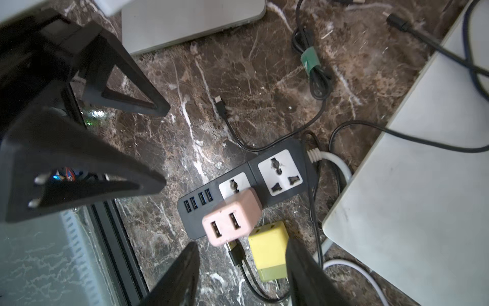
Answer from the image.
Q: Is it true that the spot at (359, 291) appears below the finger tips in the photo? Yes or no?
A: yes
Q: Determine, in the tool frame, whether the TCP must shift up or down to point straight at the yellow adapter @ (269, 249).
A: down
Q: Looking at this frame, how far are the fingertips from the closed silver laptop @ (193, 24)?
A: 24.5 cm
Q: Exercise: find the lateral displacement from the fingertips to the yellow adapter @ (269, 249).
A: right: 2.6 cm
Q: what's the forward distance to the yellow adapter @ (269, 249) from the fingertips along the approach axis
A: 5.4 cm
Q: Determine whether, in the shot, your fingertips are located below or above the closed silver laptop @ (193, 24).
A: below
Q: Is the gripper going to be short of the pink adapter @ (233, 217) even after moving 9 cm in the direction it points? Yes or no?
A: no
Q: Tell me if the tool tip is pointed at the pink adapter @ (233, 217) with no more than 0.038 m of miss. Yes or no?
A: yes
